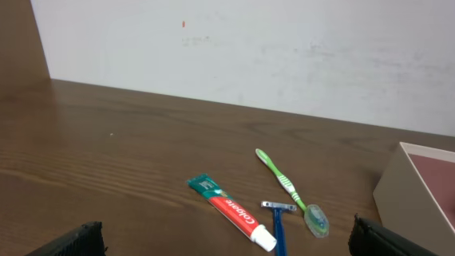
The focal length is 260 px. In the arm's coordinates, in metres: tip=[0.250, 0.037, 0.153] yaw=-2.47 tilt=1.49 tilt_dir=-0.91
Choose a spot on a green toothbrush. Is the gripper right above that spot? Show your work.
Green toothbrush: pixel (314, 217)
Where the gripper would land: below the picture
Offset right in the picture ≈ 0.131 m
Offset up in the picture ≈ 0.157 m
Picture right, in the arm's axes = (cos(yaw), sin(yaw)) = (cos(-2.47), sin(-2.47)) = (-0.783, -0.622)
Picture up, in the arm's axes = (-sin(yaw), cos(yaw)) = (0.622, -0.783)
Move = offset right * picture right + offset up * picture up = 0.131 * (-0.783, -0.622) + 0.157 * (0.622, -0.783) = (-0.005, -0.204) m
New position = tip + move = (0.250, 0.037) + (-0.005, -0.204) = (0.245, -0.167) m
Length of the move = sqrt((-0.005)^2 + (-0.204)^2) = 0.204 m
Lined up (within 0.02 m)? 0.204 >= 0.02, so no
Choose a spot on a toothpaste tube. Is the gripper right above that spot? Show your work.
Toothpaste tube: pixel (201, 183)
Where the gripper would land: below the picture
Offset right in the picture ≈ -0.010 m
Offset up in the picture ≈ 0.210 m
Picture right, in the arm's axes = (cos(yaw), sin(yaw)) = (cos(-2.47), sin(-2.47)) = (-0.783, -0.622)
Picture up, in the arm's axes = (-sin(yaw), cos(yaw)) = (0.622, -0.783)
Move = offset right * picture right + offset up * picture up = -0.010 * (-0.783, -0.622) + 0.210 * (0.622, -0.783) = (0.138, -0.158) m
New position = tip + move = (0.250, 0.037) + (0.138, -0.158) = (0.388, -0.121) m
Length of the move = sqrt(0.138^2 + (-0.158)^2) = 0.210 m
Lined up (within 0.02 m)? 0.210 >= 0.02, so no
